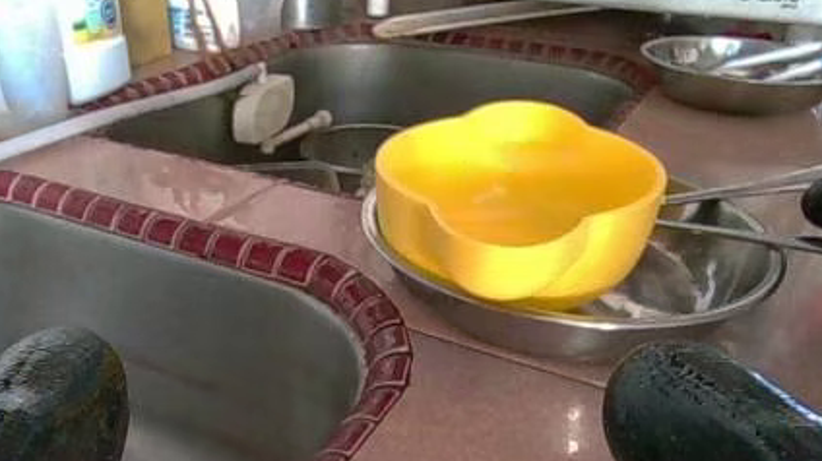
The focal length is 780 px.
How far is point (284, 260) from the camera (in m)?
0.366
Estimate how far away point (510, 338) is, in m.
0.285
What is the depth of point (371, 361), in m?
0.304
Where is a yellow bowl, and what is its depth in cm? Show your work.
Location: (514, 200)
Edge pixels: (389, 141), (638, 258)
Apparent span = √((638 − 389)² + (258 − 141)²) = 275 px
Actual span ≈ 11.2 cm
Distance from the camera = focal length × actual span / apparent span = 780 × 11.2 / 275 = 31.8 cm
